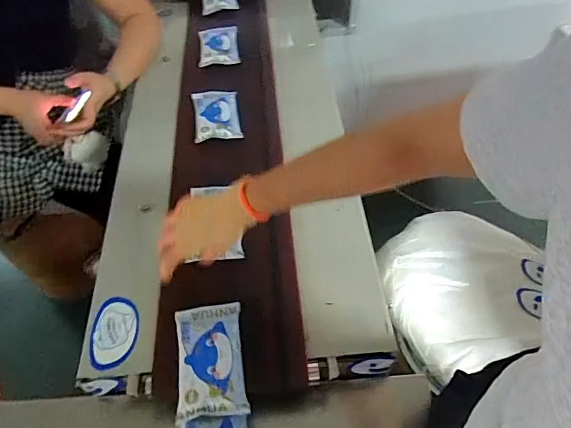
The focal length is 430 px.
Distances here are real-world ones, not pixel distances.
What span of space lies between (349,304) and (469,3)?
1.116m

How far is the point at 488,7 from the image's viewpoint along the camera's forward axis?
133.2 centimetres

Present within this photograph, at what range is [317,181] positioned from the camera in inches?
18.53

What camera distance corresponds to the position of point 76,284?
141.5 cm

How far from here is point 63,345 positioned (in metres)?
1.413

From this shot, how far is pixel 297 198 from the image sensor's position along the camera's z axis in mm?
486

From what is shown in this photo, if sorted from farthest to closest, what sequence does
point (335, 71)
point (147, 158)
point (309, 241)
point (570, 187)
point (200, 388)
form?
point (335, 71), point (147, 158), point (309, 241), point (200, 388), point (570, 187)

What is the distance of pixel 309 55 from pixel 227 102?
0.532 metres

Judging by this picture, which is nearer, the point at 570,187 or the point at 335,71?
the point at 570,187

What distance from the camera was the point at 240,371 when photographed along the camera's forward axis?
1.753 feet

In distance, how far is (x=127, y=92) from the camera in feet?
3.110

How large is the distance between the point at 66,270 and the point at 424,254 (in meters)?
1.107

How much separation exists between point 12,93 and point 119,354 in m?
0.604

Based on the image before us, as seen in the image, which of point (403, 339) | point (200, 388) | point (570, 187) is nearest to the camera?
point (570, 187)

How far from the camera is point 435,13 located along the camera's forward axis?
4.247 feet

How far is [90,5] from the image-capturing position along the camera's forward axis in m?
0.984

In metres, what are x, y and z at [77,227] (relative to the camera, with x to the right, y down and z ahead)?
(-0.643, 0.042, 1.329)

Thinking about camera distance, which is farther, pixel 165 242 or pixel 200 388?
pixel 165 242

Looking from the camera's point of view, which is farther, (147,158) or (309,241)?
(147,158)

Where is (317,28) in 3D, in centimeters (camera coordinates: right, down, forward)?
(9.0, -52.9, 123.5)

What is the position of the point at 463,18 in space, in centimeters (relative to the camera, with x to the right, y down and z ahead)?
(54.6, -60.1, 134.1)

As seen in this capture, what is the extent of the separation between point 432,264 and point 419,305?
103mm
